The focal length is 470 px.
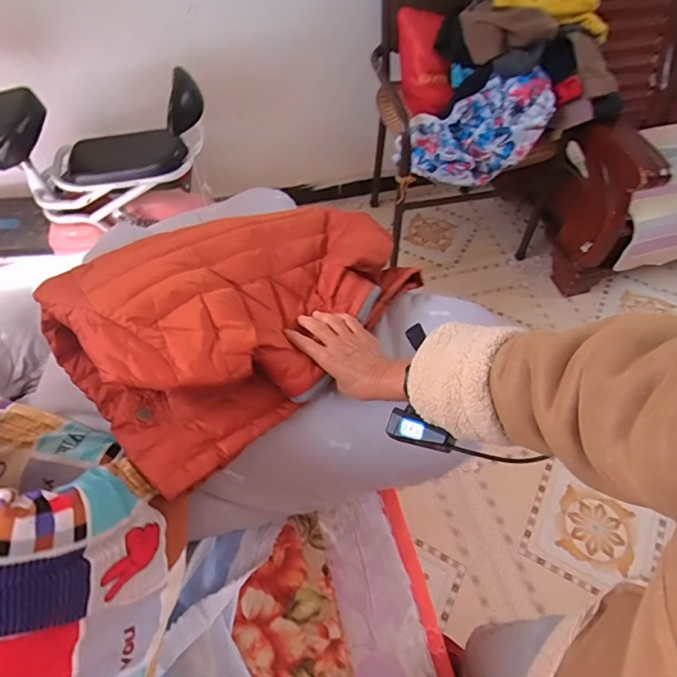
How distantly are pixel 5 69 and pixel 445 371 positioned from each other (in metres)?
1.923

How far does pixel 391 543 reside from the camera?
784mm

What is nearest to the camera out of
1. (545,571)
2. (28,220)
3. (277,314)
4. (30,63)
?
(277,314)

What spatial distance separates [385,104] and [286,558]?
1283 millimetres

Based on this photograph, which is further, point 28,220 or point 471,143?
point 28,220

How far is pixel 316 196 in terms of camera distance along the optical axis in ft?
6.216

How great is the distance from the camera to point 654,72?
2.086 meters

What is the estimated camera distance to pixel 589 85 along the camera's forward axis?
53.24 inches

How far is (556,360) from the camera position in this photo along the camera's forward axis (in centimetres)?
36.1

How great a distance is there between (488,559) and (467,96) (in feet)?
4.305

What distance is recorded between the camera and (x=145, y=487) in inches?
20.47

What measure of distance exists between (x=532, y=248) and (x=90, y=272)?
5.764 feet

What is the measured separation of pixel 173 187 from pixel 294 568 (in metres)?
1.044

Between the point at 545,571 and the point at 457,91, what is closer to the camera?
the point at 545,571

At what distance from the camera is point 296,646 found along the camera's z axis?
67.8 centimetres

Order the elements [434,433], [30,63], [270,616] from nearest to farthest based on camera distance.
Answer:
1. [434,433]
2. [270,616]
3. [30,63]

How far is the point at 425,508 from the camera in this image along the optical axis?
1226 millimetres

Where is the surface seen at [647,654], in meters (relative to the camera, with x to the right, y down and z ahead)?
(0.135, 0.138, 0.204)

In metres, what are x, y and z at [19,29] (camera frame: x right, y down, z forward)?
(-1.045, -1.009, 1.530)

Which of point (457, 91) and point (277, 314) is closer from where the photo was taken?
point (277, 314)

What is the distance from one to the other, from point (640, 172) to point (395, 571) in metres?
1.237

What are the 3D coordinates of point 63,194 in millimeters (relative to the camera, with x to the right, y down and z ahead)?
(-741, -388, 1261)

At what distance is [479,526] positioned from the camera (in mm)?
1215
